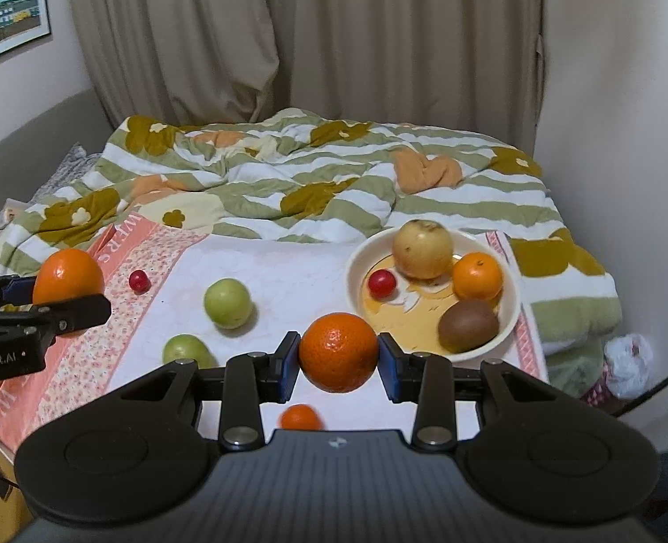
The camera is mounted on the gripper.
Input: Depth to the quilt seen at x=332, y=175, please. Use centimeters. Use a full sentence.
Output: The distance between the camera and the quilt seen at x=332, y=175 comes out to 93.6 centimetres.
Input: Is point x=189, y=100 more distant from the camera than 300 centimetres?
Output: Nope
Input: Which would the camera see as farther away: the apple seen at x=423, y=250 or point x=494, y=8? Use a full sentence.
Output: Between the apple seen at x=423, y=250 and point x=494, y=8, the more distant from the lens is point x=494, y=8.
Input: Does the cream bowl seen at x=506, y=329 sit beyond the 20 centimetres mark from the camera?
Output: Yep
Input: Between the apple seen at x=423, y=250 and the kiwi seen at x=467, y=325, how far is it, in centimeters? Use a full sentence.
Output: As the crow flies, the kiwi seen at x=467, y=325 to the apple seen at x=423, y=250 is 10.0 centimetres.
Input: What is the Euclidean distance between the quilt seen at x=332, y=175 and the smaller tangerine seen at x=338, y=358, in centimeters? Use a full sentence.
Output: The real-world distance between the quilt seen at x=332, y=175 and the smaller tangerine seen at x=338, y=358 is approximately 87.1 centimetres.
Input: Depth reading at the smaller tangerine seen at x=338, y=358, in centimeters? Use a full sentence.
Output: The depth at the smaller tangerine seen at x=338, y=358 is 12.3 centimetres.
